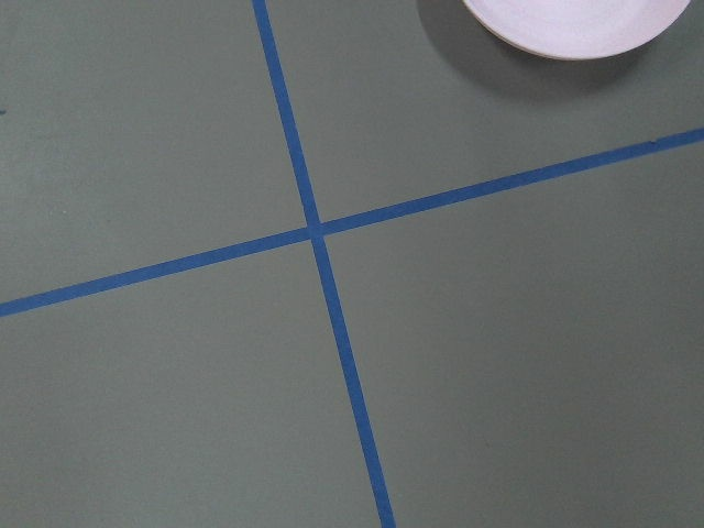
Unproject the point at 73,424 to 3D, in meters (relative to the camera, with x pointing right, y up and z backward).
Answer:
(-0.209, -0.118, -0.382)

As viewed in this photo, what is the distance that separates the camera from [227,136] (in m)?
0.396

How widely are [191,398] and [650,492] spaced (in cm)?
34.5

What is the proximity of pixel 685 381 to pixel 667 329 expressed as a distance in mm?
40

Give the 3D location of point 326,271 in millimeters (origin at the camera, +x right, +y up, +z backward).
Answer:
(-20, -4, -387)

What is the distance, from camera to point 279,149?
39.5 cm

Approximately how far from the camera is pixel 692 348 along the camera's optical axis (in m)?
0.379

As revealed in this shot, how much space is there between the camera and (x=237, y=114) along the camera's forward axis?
397 mm

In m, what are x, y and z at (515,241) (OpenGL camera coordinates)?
(0.124, 0.019, -0.387)

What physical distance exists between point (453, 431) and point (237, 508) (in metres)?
0.169

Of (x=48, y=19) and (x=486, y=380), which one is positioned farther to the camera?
(x=48, y=19)

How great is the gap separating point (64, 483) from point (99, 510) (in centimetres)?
3.4

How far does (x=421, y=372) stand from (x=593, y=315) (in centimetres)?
13.5

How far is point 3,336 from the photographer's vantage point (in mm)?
387

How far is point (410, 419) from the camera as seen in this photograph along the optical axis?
0.378m

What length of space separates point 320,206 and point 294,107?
81 mm

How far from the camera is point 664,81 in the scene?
394 mm

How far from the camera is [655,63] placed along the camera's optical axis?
0.395 meters

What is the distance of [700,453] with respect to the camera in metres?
0.373
